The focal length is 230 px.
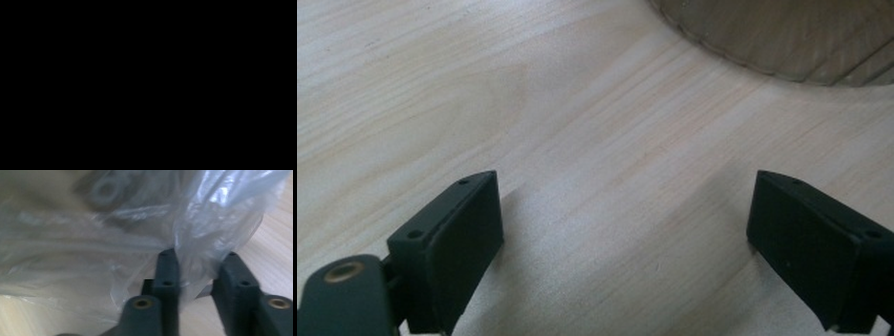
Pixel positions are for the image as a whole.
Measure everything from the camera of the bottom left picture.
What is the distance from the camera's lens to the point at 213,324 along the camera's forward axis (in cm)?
22.8

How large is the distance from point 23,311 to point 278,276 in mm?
314

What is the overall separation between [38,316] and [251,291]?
0.296 metres

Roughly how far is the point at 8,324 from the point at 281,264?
1.114 ft

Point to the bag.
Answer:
[201, 232]

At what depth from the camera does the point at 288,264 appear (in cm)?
22.2

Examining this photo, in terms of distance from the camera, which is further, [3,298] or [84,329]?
[3,298]

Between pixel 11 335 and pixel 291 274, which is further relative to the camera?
pixel 11 335

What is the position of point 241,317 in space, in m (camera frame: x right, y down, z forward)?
(0.033, 0.022, 0.075)

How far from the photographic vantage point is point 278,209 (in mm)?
246

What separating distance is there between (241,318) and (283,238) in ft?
0.654

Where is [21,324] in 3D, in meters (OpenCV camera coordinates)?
(-0.156, 0.091, 0.311)

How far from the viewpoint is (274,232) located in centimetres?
23.9

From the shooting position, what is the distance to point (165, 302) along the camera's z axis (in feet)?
0.256

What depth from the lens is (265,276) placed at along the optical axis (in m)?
0.226

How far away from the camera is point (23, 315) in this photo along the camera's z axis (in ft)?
1.033

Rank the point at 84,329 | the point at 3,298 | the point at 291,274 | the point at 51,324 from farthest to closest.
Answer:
the point at 3,298 > the point at 51,324 > the point at 84,329 > the point at 291,274

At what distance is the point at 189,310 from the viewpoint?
24.2 cm
